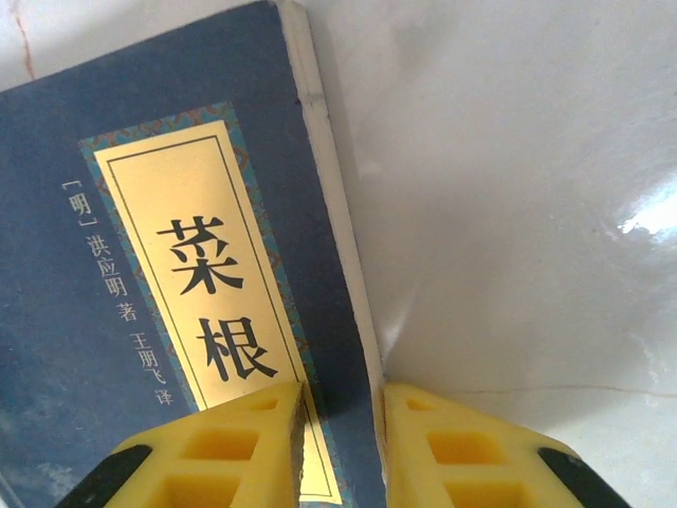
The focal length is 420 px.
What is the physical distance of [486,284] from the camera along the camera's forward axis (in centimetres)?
7.7

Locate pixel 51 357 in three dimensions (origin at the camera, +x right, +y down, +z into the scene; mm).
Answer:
(-70, 25, 101)

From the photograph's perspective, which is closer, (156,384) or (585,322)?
(585,322)

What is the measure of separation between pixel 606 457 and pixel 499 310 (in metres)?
0.039

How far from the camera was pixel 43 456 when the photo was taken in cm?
11.7

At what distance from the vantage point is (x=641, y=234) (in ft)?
0.217

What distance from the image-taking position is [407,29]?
65mm

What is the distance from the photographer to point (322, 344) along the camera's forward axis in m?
0.080

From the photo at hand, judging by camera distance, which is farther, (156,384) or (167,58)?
(156,384)

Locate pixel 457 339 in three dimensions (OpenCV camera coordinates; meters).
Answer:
(0.024, 0.017, 0.083)

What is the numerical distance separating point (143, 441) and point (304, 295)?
0.035 metres

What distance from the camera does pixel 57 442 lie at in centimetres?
11.3

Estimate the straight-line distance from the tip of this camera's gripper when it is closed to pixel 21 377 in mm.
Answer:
84

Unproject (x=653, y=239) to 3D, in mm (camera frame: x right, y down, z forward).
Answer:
(51, -2, 66)

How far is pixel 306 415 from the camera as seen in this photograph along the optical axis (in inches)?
3.42

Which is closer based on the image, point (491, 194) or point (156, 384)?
point (491, 194)

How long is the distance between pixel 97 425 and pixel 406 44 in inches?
4.47

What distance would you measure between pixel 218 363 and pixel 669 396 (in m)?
0.087

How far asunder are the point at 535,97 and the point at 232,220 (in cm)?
5.4

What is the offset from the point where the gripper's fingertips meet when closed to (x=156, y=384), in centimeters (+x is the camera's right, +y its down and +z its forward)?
(-4.3, -0.3, 0.1)

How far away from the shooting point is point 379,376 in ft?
0.282

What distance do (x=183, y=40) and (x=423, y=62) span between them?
0.124 ft

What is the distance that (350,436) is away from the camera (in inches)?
3.39

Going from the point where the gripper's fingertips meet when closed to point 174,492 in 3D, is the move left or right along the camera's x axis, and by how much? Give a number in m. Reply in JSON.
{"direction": "left", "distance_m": 0.025}
